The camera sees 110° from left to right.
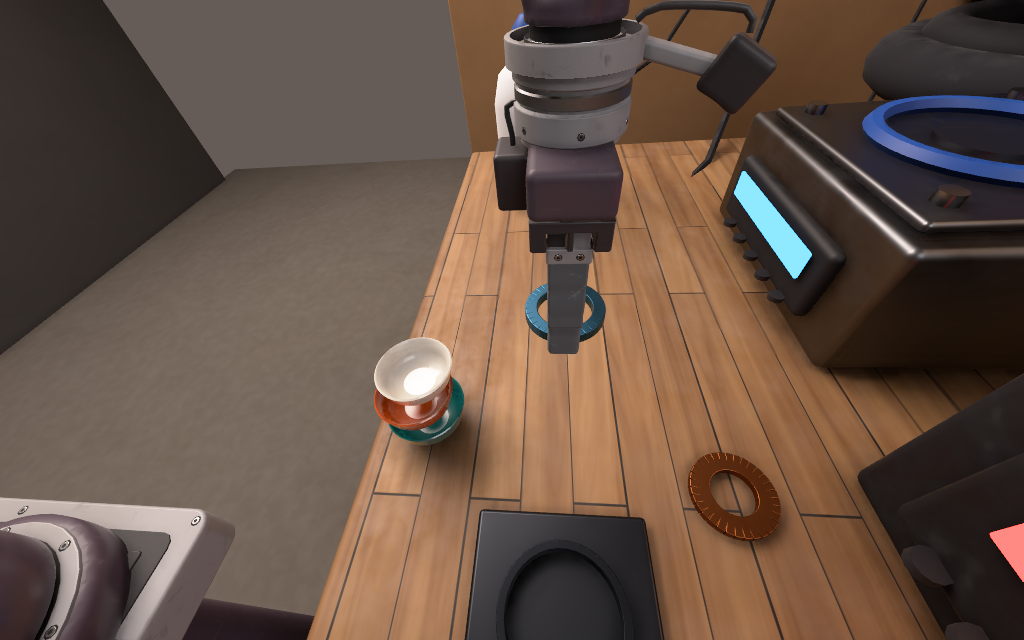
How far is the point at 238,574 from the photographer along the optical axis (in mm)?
1051

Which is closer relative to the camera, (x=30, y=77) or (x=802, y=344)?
(x=802, y=344)

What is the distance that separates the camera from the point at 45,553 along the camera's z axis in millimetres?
181

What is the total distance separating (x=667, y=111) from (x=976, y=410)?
1699mm

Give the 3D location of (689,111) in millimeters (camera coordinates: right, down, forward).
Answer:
(793, -931, 1609)

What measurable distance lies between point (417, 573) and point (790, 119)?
821mm

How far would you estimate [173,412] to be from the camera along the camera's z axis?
4.781 ft

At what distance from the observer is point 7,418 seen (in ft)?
4.934

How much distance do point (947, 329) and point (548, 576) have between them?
0.542 m

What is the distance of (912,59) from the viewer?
2.171ft

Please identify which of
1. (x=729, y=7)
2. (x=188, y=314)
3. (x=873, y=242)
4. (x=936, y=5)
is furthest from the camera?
(x=188, y=314)

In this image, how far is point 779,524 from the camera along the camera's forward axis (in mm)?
381

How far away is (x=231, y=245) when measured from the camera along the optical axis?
90.28 inches

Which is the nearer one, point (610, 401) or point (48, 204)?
point (610, 401)

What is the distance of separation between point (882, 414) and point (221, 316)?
239.0cm

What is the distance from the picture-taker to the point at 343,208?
250.6 cm

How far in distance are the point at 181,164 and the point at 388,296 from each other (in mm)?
2220

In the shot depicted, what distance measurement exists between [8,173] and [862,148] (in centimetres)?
330.1

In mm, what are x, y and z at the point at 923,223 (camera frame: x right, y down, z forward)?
(423, -99, 370)

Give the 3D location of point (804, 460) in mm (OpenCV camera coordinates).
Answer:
(343, 165, 422)

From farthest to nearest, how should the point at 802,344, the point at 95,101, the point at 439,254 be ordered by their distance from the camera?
the point at 95,101, the point at 439,254, the point at 802,344

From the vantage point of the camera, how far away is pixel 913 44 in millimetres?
678
